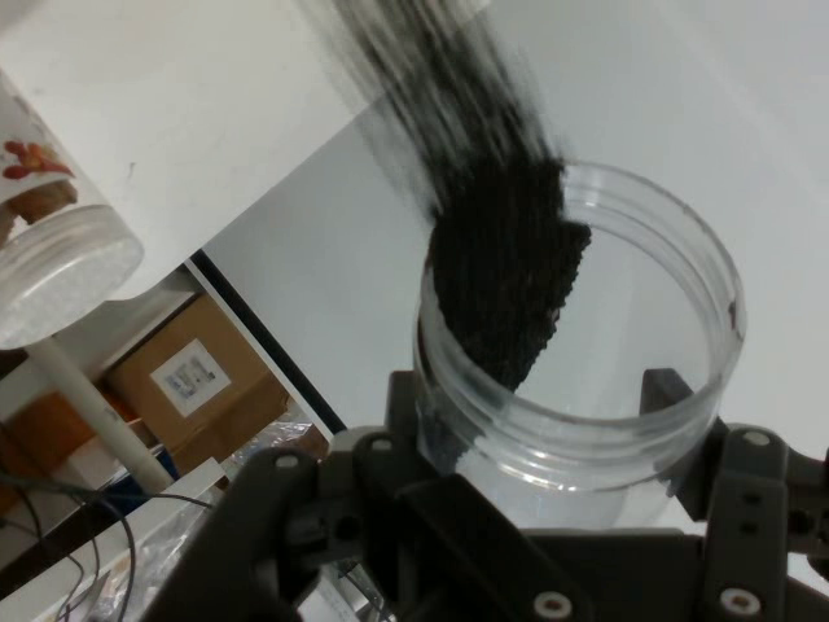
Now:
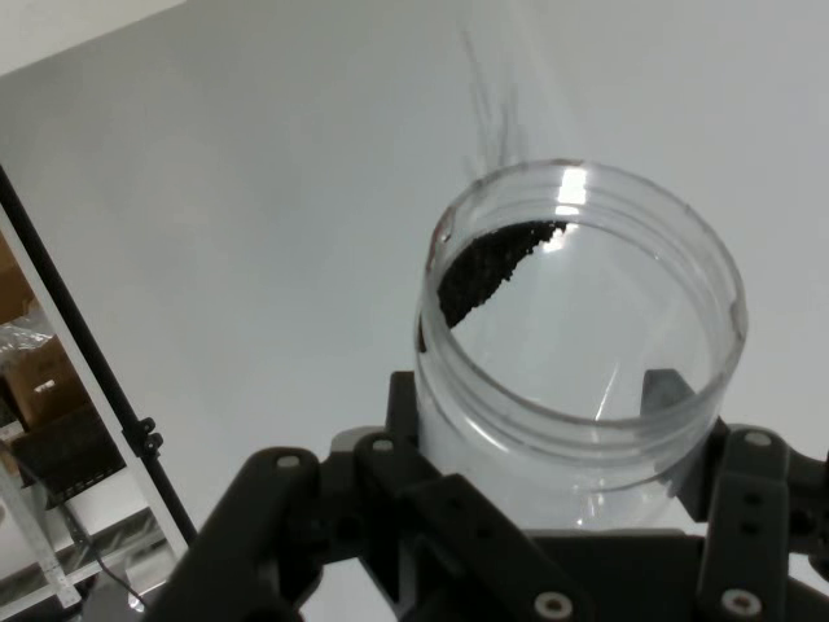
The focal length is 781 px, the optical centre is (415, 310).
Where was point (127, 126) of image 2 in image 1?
[331, 230]
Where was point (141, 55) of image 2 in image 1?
[328, 165]
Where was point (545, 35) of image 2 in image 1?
[700, 25]
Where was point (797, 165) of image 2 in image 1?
out of view
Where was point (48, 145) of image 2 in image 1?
[272, 264]
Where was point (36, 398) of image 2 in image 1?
hidden
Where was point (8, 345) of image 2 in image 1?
[277, 438]
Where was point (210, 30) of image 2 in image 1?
[380, 126]
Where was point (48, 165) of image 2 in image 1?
[276, 281]
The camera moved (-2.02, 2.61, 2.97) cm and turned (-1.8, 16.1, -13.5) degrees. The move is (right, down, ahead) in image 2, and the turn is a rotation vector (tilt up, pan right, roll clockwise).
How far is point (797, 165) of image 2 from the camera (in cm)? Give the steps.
Same point in image 1: out of view, so can't triangulate
Depth ≈ 101.2 cm
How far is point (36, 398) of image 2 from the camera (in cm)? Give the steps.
Same point in image 1: hidden, so can't triangulate
Depth ≈ 169.9 cm
